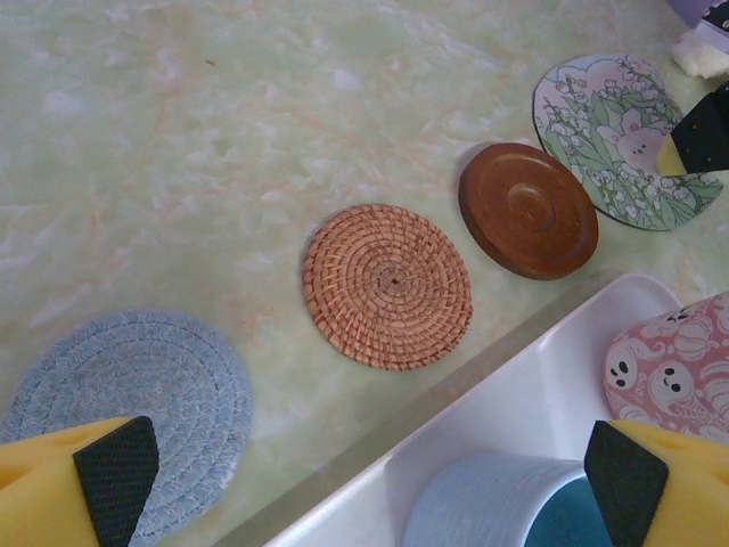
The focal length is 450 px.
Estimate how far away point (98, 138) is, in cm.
26.0
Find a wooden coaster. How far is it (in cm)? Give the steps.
Pixel: (527, 211)
Edges: (474, 158), (581, 265)
Size in the image = sqrt((581 - 474)**2 + (265 - 158)**2) = 151 px
True size ~ 10.8 cm
Distance from the camera = focal length * true size / size in the image = 450 * 10.8 / 151 = 32.2 cm
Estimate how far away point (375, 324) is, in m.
0.258
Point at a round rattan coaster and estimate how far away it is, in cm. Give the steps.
Pixel: (385, 278)
Edges: (350, 208), (422, 364)
Size in the image = sqrt((422 - 350)**2 + (364 - 208)**2) = 172 px
True size ~ 10.6 cm
Distance from the camera = focal length * true size / size in the image = 450 * 10.6 / 172 = 27.7 cm
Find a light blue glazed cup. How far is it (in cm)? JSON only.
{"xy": [490, 500], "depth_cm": 17.8}
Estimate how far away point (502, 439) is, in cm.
25.4
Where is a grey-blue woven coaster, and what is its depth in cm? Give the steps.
Pixel: (155, 364)
Edges: (54, 343), (229, 481)
Size in the image = sqrt((229 - 54)**2 + (481 - 343)**2) = 223 px
True size ~ 10.4 cm
Distance from the camera = focal length * true size / size in the image = 450 * 10.4 / 223 = 21.0 cm
